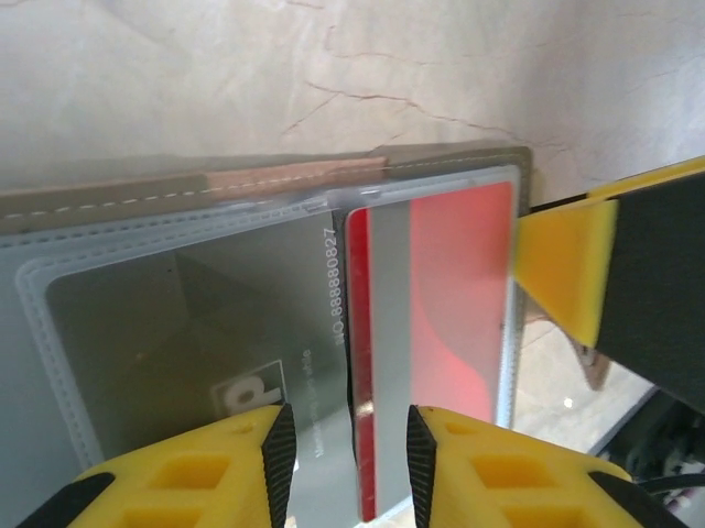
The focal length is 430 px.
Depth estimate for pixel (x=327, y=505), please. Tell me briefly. The distance from the camera to pixel (x=327, y=505) is 10.2 centimetres.
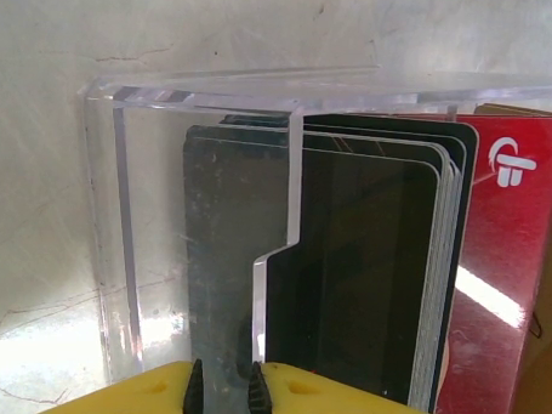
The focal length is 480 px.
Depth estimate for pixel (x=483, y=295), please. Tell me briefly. The distance from the camera to pixel (x=483, y=295) is 10.5 centimetres.
